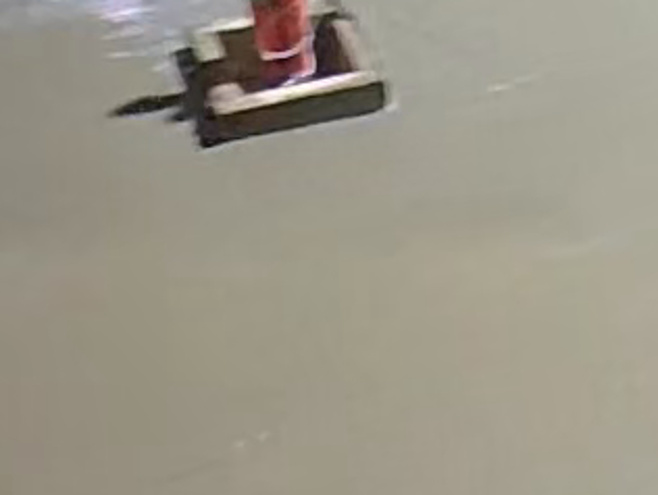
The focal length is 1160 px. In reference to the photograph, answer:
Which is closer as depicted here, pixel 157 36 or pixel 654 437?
pixel 654 437

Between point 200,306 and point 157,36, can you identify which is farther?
point 157,36

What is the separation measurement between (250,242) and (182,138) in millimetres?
132

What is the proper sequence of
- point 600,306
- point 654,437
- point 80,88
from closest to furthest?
1. point 654,437
2. point 600,306
3. point 80,88

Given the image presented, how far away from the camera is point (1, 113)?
1.031m

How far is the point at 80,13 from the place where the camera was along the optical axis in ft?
3.820

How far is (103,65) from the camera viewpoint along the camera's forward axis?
1.075 metres

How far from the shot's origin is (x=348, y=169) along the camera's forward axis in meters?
0.978

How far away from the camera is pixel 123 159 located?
0.993 meters

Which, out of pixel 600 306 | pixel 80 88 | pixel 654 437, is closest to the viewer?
pixel 654 437

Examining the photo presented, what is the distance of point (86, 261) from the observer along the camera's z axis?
91.3 centimetres

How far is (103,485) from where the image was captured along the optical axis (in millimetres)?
780

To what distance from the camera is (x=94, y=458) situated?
79.5cm

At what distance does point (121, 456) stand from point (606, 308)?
0.376 metres

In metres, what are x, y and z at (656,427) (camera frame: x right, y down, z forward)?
(0.220, 0.121, 0.780)

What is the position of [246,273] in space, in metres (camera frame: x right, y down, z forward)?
(-0.066, 0.021, 0.923)

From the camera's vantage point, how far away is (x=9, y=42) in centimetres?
111.1

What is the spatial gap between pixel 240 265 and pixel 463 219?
0.622 feet

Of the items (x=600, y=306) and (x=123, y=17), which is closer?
(x=600, y=306)

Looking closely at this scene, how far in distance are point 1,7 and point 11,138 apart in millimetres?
244

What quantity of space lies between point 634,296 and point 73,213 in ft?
1.478

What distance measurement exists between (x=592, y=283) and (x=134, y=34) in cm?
50.2

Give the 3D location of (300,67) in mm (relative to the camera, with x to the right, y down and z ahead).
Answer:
(-25, -157, 1015)
